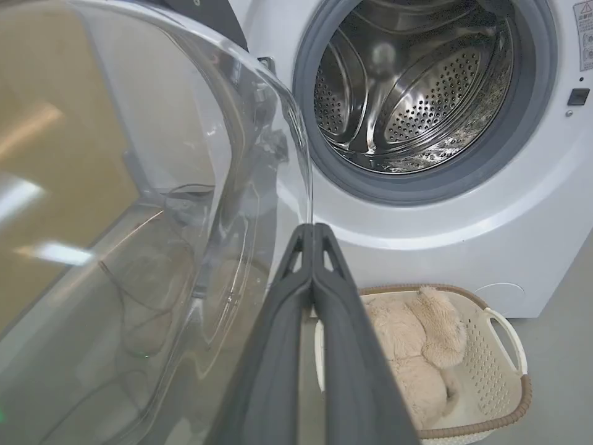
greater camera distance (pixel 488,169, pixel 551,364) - Pixel 551,364.
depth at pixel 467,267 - 52.6 cm.
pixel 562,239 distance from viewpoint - 46.6 cm.
